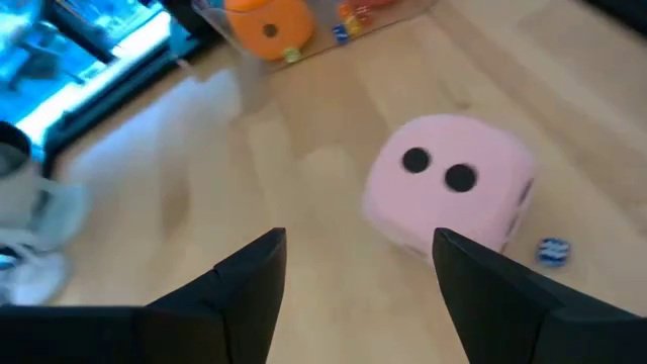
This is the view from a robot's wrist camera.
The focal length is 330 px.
Give me the depth of the point at [131, 264].
Its depth is about 388 millimetres.
Give me the depth of the point at [150, 52].
Its depth is about 574 millimetres.
Give me the depth of the point at [347, 244].
Its depth is about 274 millimetres.
Give me the depth of the point at [319, 171].
Its depth is about 321 millimetres.
Give me the depth of the point at [78, 282].
Its depth is about 424 millimetres.
Give me the depth of the point at [200, 134].
Its depth is about 438 millimetres.
what depth is the point at [627, 47] at
246 millimetres, roughly.
how far the point at [627, 47] from the point at [131, 264]
Estimated: 522 millimetres.
